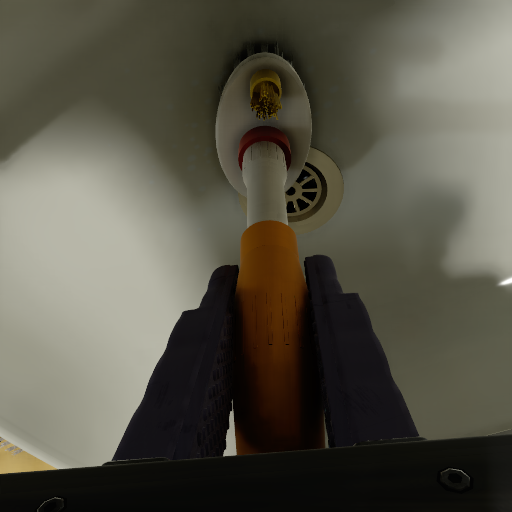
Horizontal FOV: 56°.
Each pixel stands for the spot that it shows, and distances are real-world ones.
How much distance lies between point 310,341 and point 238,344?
0.023m

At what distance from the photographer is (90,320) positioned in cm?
37.2

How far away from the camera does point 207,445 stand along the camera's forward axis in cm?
10.8

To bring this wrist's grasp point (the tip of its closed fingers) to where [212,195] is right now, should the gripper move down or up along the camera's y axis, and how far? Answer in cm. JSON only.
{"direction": "up", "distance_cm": 5.4}

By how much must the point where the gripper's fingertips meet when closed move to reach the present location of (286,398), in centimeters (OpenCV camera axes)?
(0.0, 2.7, -7.4)

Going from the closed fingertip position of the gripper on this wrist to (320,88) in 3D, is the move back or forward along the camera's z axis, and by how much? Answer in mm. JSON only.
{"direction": "forward", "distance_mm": 66}

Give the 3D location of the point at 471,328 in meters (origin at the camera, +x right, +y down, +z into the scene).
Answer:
(0.155, 0.052, 0.344)

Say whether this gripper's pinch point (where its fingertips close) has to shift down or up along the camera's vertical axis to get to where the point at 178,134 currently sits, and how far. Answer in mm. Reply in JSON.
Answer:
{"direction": "up", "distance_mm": 87}

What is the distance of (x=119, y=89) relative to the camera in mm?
270

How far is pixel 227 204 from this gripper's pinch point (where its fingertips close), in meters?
0.130

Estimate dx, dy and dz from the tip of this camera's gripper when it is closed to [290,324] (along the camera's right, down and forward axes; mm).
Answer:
(3, 9, -55)

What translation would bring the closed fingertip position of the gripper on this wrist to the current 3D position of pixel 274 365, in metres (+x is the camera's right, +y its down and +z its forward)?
(-0.003, 0.019, -0.067)

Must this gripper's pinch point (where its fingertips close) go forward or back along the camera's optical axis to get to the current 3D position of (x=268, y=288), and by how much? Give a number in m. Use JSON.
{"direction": "back", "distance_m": 0.044}

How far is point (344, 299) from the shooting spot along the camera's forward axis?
0.506 ft

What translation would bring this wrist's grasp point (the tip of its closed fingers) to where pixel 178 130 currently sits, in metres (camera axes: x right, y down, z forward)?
(-0.055, -0.089, 0.082)

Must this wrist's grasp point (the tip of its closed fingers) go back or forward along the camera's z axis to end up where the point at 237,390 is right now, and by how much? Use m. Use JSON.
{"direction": "back", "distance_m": 0.064}

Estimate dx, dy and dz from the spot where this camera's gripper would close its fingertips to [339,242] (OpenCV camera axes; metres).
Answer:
(0.052, -0.023, 0.135)

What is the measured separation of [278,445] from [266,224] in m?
0.092

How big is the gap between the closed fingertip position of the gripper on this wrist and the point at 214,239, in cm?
14.3
